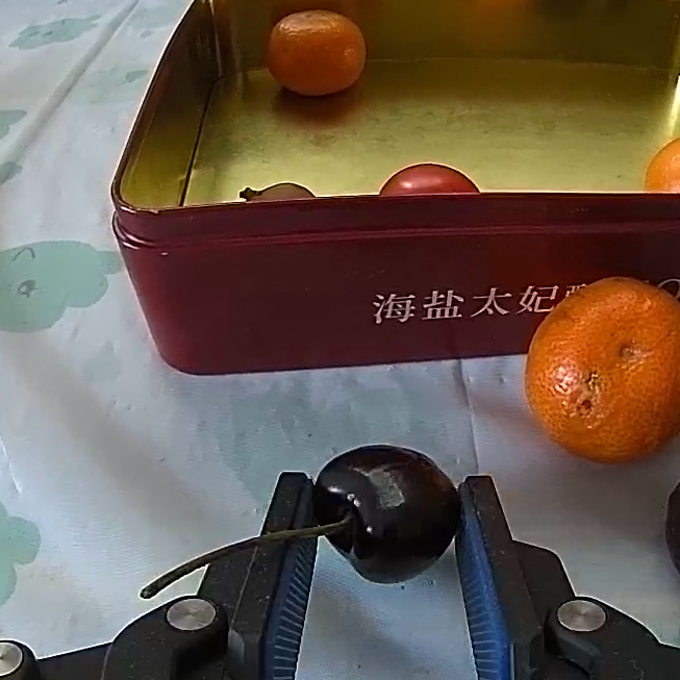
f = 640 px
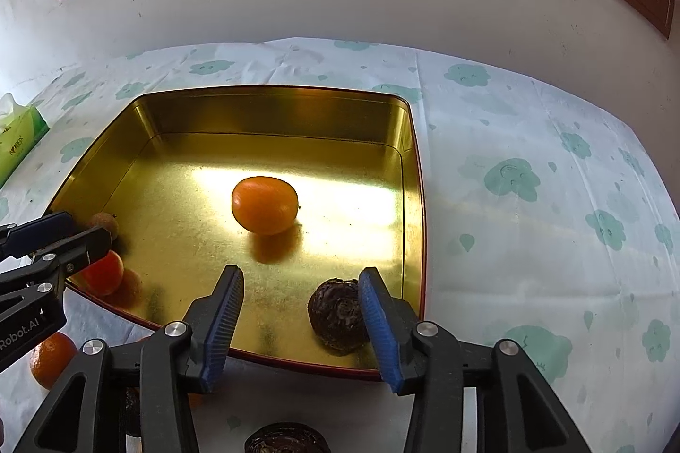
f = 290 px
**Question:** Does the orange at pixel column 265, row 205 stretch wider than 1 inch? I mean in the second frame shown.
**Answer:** Yes

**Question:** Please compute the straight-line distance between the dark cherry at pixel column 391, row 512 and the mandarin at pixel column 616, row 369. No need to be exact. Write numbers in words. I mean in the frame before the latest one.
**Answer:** Two inches

